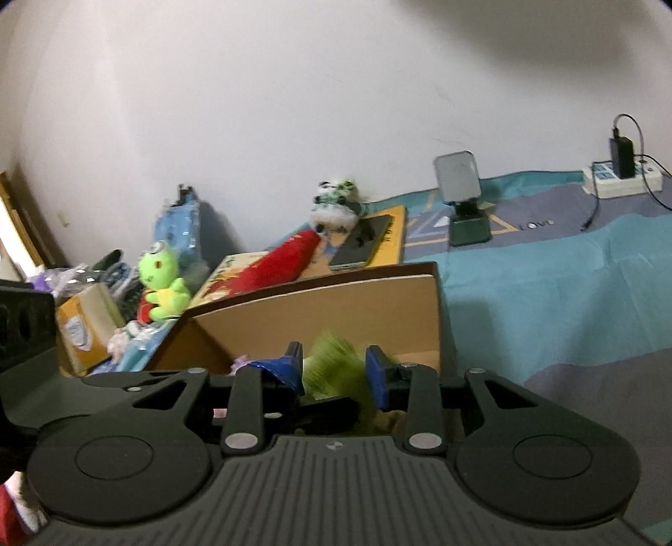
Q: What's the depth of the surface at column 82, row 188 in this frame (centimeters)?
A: The depth is 94.2 cm.
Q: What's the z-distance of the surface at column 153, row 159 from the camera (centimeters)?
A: About 75.1 cm.
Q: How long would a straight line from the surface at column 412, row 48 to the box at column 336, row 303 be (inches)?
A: Approximately 18.1 in.
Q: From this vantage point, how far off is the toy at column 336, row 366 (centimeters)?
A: Its depth is about 14.2 cm.
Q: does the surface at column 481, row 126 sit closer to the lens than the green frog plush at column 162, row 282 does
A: yes
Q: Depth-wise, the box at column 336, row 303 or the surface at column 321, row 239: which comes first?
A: It looks like the box at column 336, row 303 is nearer.
